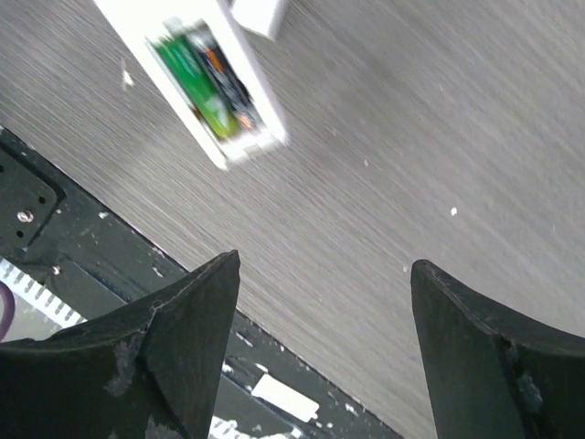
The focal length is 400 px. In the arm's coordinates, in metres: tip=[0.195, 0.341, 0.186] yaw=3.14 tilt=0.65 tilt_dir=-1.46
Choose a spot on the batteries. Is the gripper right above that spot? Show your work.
Batteries: pixel (207, 78)
Going straight down, the gripper lands at: (346, 191)
Gap right in the image ≈ -0.044 m
Gap up in the image ≈ 0.069 m
Image right, in the arm's axes = (cos(yaw), sin(yaw)) = (cos(3.14), sin(3.14)) = (-1.000, 0.002)
Image up, in the arm's axes = (-sin(yaw), cos(yaw)) = (-0.002, -1.000)
Move = gap right · image right + gap up · image up = -0.044 · (-1.000, 0.002) + 0.069 · (-0.002, -1.000) = (0.044, -0.069) m
Goal = tip + move = (0.195, 0.341) + (0.044, -0.069) = (0.239, 0.272) m
Distance to move = √(0.044² + (-0.069)²) = 0.082 m
Lined up (within 0.02 m)? 0.082 ≥ 0.02, so no
